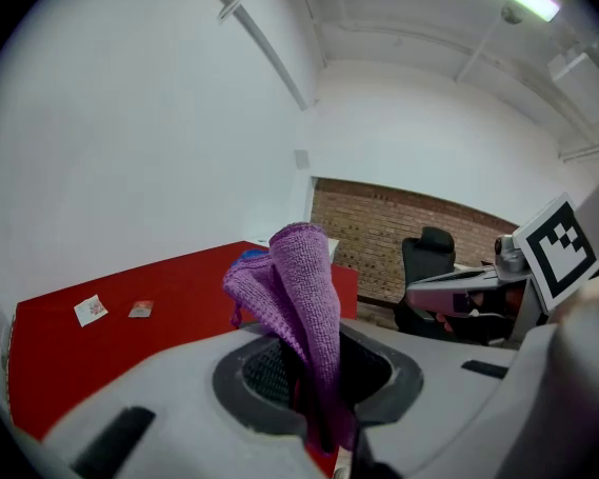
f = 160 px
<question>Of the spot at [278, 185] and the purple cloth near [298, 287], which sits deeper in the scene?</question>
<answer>The spot at [278, 185].</answer>
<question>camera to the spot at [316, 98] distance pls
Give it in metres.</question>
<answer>Around 1.712 m.</answer>
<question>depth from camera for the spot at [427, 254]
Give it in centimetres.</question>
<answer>Around 105.1 cm.</answer>
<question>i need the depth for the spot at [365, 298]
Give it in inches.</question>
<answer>Around 76.3 in.</answer>
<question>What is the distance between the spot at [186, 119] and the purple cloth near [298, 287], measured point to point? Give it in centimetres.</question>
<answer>Around 87.9 cm.</answer>
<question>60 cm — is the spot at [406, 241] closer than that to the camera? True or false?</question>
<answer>False.</answer>
